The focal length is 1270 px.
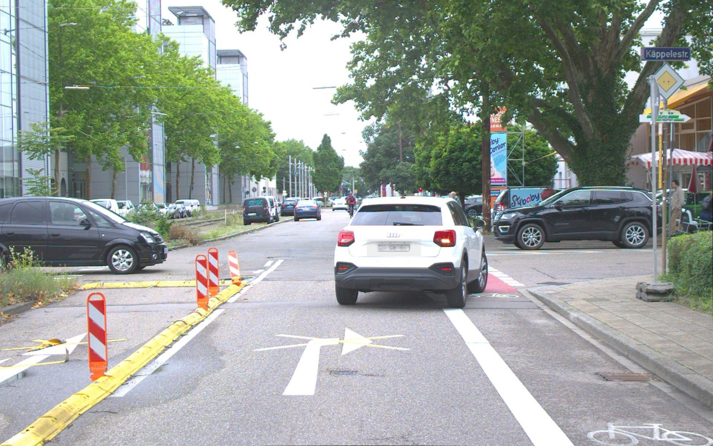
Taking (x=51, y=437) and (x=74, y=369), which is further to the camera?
(x=74, y=369)

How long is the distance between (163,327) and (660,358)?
6.40m

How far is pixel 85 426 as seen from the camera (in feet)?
28.8

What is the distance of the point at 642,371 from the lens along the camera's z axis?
11692 mm

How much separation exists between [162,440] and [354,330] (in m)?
6.77

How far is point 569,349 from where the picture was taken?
13.3 m

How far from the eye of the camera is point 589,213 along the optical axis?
32448 millimetres

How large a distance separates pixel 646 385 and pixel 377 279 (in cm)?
618

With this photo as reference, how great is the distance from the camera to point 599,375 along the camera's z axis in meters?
11.4

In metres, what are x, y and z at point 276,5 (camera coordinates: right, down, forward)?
(-2.31, -6.30, 37.91)

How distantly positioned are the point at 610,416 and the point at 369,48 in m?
38.5

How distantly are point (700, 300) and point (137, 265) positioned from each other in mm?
12635

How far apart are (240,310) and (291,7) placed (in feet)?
65.3

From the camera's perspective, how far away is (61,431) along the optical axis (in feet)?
27.7

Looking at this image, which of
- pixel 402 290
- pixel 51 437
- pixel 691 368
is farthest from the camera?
pixel 402 290

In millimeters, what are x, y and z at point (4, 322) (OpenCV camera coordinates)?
(-4476, 1320, 16278)

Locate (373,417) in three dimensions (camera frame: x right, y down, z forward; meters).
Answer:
(0.14, 1.43, 9.16)

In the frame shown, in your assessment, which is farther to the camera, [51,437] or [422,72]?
[422,72]

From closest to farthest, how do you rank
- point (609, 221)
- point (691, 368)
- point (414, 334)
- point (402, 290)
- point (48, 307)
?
point (691, 368)
point (414, 334)
point (402, 290)
point (48, 307)
point (609, 221)

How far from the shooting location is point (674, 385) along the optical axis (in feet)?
35.7

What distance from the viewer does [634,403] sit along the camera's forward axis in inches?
389

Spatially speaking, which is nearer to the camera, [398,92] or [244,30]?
[244,30]

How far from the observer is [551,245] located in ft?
106
